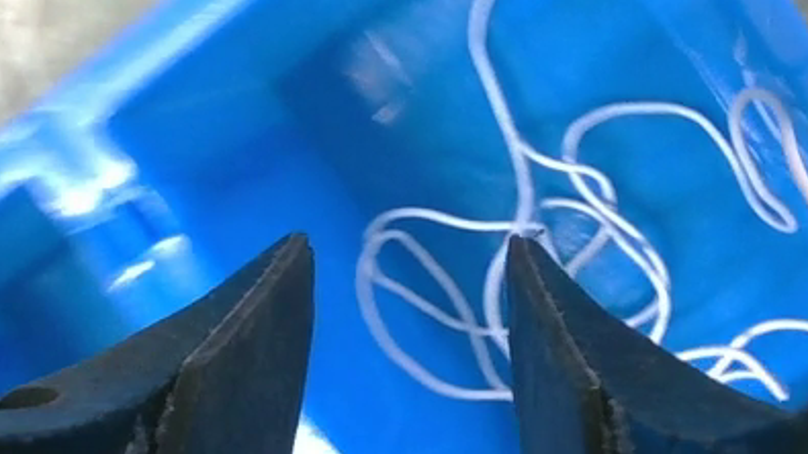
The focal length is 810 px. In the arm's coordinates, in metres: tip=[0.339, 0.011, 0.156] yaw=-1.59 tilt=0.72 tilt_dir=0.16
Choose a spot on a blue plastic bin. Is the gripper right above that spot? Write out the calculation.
Blue plastic bin: pixel (295, 93)
Where the gripper would land: (489, 141)
Error right in the picture ≈ -0.068 m
Error up in the picture ≈ 0.017 m
Picture right, in the arm's axes = (cos(yaw), sin(yaw)) = (cos(-1.59), sin(-1.59)) = (-0.019, -1.000)
Picture up, in the arm's axes = (-sin(yaw), cos(yaw)) = (1.000, -0.019)
Move = error right * picture right + error up * picture up = -0.068 * (-0.019, -1.000) + 0.017 * (1.000, -0.019) = (0.018, 0.068) m
New position = tip + move = (0.339, 0.011) + (0.018, 0.068) = (0.357, 0.079) m
Distance to move = sqrt(0.018^2 + 0.068^2) = 0.070 m
Lined up (within 0.02 m)? 0.070 >= 0.02, so no
